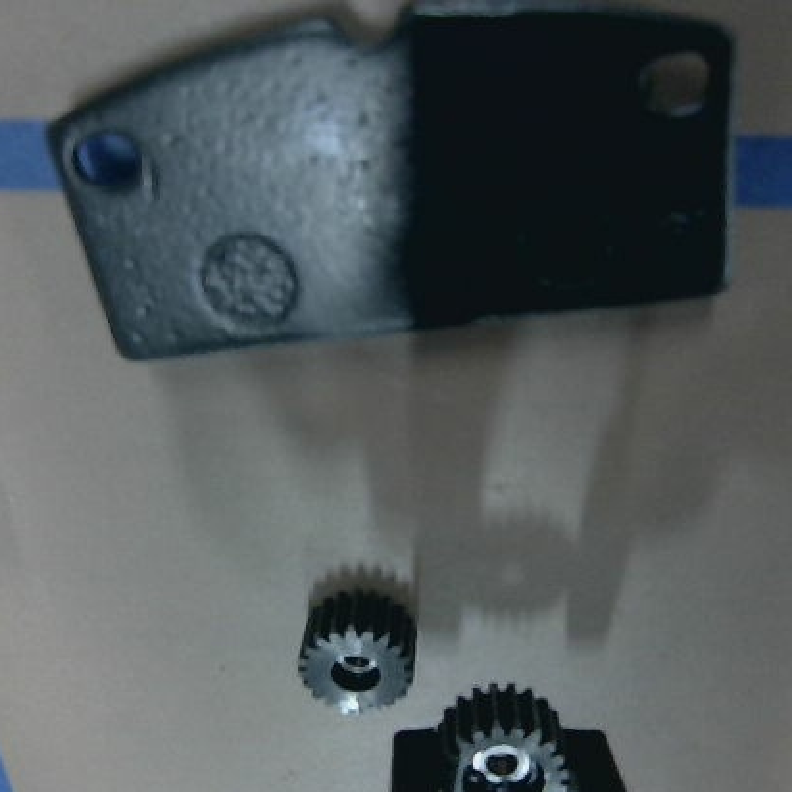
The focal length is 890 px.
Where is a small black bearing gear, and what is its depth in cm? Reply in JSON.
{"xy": [506, 773], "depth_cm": 14.7}
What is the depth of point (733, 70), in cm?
11.3
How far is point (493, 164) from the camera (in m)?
0.12
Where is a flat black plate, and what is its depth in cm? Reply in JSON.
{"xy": [404, 172], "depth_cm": 11.8}
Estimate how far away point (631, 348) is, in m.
0.14
